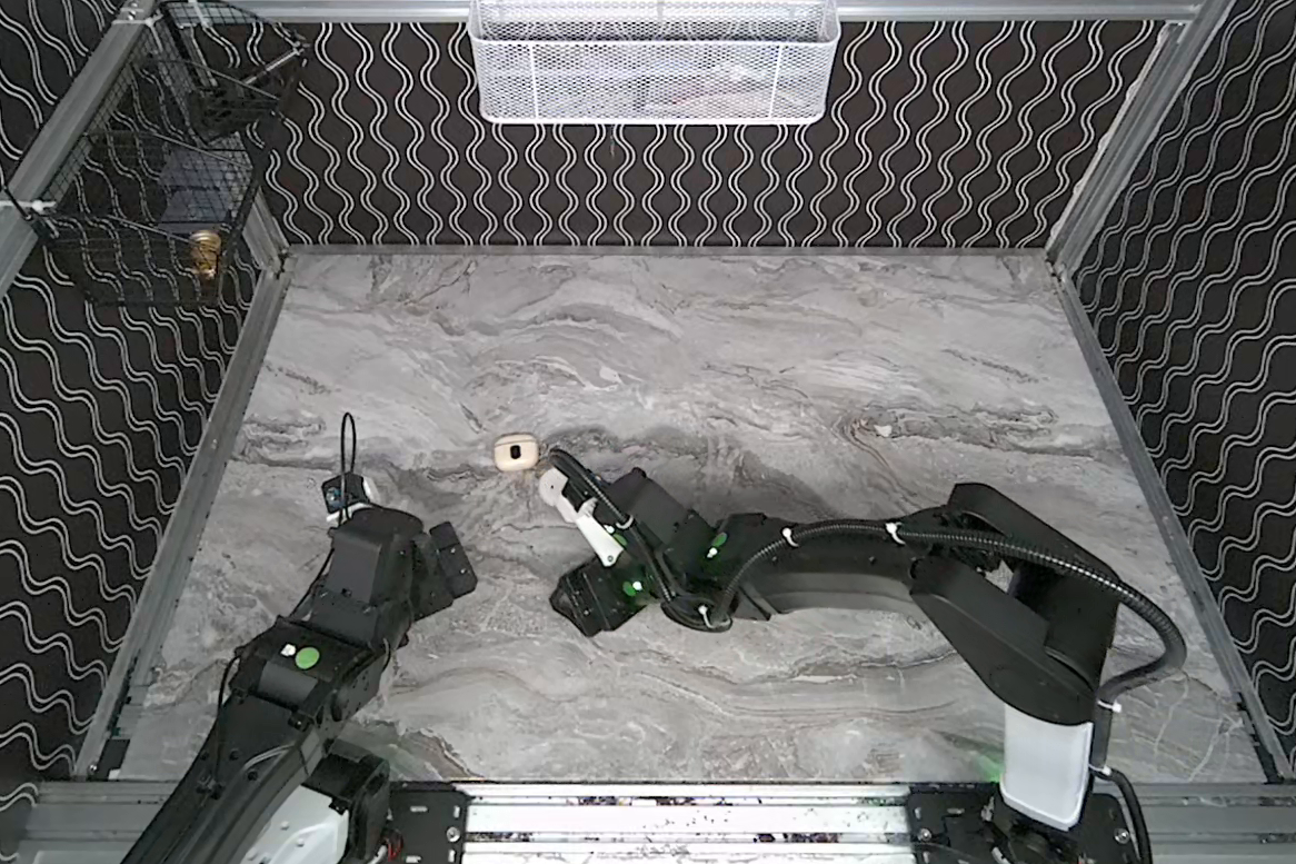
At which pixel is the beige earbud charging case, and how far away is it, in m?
(512, 454), 0.992 m
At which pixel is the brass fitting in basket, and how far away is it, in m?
(206, 242), 0.833 m
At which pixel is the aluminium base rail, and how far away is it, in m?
(520, 837), 0.772 m
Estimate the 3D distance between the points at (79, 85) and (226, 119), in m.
0.145
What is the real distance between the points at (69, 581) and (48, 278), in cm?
29.8
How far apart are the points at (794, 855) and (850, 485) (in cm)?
39.9
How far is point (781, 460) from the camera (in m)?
1.014
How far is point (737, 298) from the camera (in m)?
1.174
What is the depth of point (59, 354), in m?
0.800
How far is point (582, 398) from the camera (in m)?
1.068
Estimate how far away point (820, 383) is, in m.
1.086
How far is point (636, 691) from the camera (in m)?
0.844
